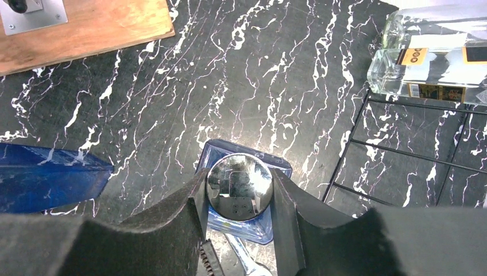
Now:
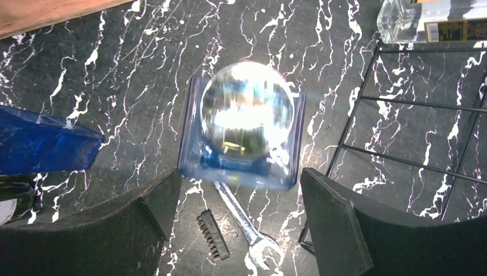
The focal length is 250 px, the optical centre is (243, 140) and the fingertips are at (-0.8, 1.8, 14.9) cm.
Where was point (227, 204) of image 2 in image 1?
[227, 236]
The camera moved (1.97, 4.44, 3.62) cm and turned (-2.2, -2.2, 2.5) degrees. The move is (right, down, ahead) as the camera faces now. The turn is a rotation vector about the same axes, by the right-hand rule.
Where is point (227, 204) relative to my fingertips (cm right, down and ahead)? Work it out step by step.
In image 1: (227, 236)
Lens distortion: small
Corrected for the turn = (227, 236) rotated by (2.2, 2.2, -2.5) degrees = (241, 225)
Shift in y = 225 - 204 = 21 px
Pixels from centre = 225 - 140 = 85 px
Depth = (focal length * move down - pixels from centre * move ahead) / shift = (250 * 4.44 - 85 * 3.62) / 21 = (1110 - 307.7) / 21 = 802.3 / 21 = 38.2 cm
Right of the camera = (x - centre x) * depth / focal length = (227 - 243) * 38.2 / 250 = -2.4 cm
Down from the camera = (y - centre y) * depth / focal length = (204 - 140) * 38.2 / 250 = 9.8 cm
From the fingertips = (right, down, depth) - fingertips = (-2.4, 9.8, 38.2) - (-0.8, 1.8, 14.9) = (-1.6, 8.0, 23.3) cm
Between the fingers? no
